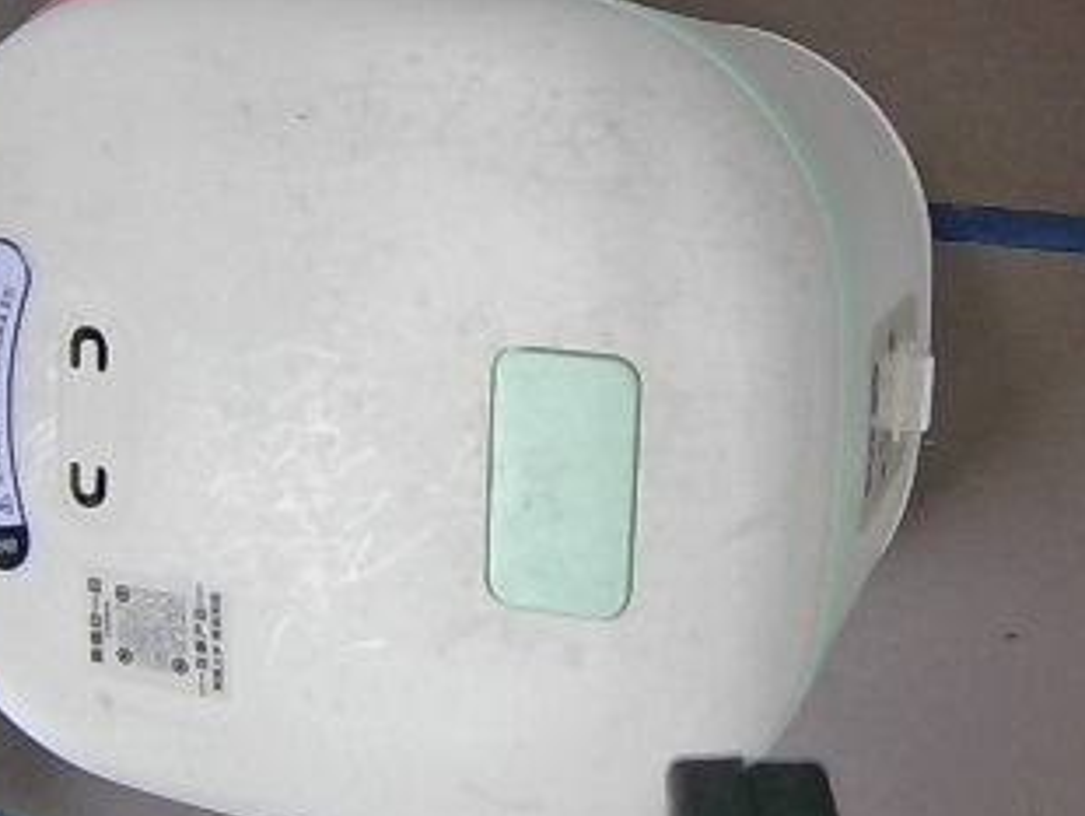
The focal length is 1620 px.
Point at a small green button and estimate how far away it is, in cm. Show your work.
Pixel: (568, 411)
Endpoints: (556, 609), (568, 354)
Apparent size = √((568 - 556)² + (609 - 354)²) = 255 px
Actual size ≈ 4.4 cm
Distance = focal length × actual size / apparent size = 1620 × 4.4 / 255 = 28.0 cm
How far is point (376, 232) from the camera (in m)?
0.274
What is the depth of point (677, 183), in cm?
26.3
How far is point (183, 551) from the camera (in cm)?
29.4
